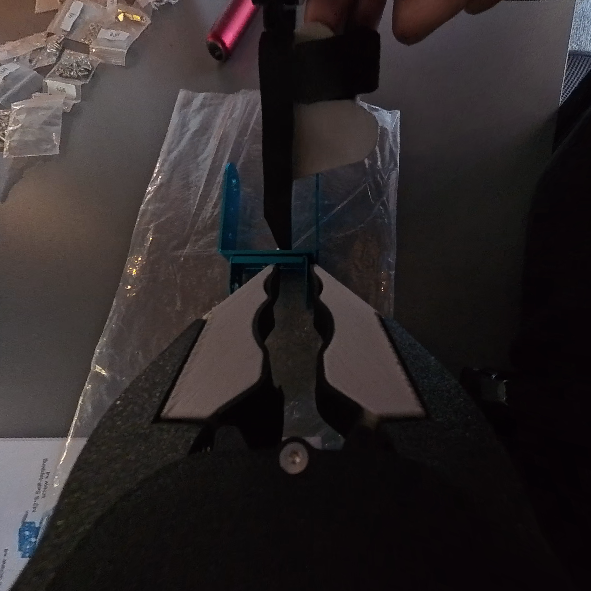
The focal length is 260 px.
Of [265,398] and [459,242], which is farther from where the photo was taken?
[459,242]

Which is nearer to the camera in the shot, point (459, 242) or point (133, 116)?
point (459, 242)

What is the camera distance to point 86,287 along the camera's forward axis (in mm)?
173

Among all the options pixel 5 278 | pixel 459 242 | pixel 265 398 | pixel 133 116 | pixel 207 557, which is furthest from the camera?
pixel 133 116

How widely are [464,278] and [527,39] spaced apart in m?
0.20

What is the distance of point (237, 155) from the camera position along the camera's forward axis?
18.8 cm

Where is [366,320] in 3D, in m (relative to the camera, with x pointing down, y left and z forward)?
(0.009, -0.026, 0.094)

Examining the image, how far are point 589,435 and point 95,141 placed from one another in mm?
351

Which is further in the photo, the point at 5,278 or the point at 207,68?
the point at 207,68

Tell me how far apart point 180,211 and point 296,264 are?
0.322 ft

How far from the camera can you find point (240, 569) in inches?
1.55

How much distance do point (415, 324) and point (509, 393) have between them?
0.06 meters

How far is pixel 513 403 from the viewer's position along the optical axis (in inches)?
5.25

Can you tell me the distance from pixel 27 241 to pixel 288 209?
19.6 cm

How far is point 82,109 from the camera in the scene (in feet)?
0.70

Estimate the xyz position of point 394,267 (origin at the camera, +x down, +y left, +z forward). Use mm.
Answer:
(-18, -61, 157)

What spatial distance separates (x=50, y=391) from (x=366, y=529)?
7.81 inches

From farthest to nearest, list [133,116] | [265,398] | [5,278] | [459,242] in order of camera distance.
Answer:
[133,116] → [5,278] → [459,242] → [265,398]

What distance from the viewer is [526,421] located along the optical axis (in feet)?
0.42

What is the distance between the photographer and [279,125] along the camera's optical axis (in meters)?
0.12

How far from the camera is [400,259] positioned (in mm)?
158

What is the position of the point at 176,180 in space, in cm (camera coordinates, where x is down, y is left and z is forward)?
(-8.5, 8.7, 18.7)

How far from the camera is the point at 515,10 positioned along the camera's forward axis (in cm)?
19.5
